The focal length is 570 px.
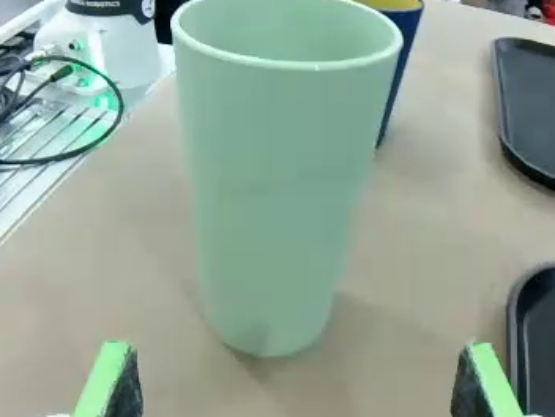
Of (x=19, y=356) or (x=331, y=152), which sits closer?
(x=331, y=152)

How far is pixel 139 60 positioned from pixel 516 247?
1.973ft

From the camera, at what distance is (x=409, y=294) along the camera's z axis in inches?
12.60

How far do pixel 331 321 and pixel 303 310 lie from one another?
1.88 inches

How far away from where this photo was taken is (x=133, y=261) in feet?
1.08

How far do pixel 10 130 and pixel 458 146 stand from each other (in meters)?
0.56

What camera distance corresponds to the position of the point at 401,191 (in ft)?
1.31

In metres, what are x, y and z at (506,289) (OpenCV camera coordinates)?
(0.140, 0.050, 0.326)

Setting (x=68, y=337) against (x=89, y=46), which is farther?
(x=89, y=46)

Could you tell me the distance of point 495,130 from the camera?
0.49 meters

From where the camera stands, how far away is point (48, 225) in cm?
35.0

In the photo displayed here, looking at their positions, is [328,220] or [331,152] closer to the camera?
[331,152]

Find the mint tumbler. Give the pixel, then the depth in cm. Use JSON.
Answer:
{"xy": [286, 171], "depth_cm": 19.8}

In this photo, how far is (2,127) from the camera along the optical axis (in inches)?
27.58

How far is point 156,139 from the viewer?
1.435 feet

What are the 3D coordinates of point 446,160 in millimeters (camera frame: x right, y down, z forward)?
(136, -38, 441)

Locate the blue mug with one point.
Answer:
[409, 37]

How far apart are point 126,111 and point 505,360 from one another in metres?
0.62

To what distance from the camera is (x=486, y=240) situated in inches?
14.23
